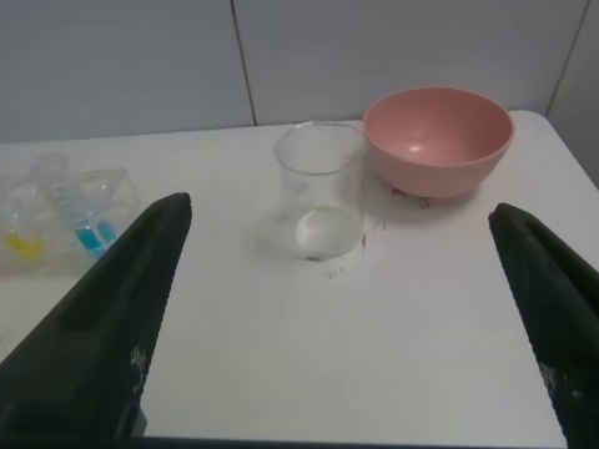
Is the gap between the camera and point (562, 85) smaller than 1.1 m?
yes

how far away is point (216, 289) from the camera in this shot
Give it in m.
0.381

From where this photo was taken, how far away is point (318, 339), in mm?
334

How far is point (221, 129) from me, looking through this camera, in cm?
57.9

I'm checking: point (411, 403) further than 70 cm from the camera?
no

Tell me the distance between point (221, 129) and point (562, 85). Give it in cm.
45.9

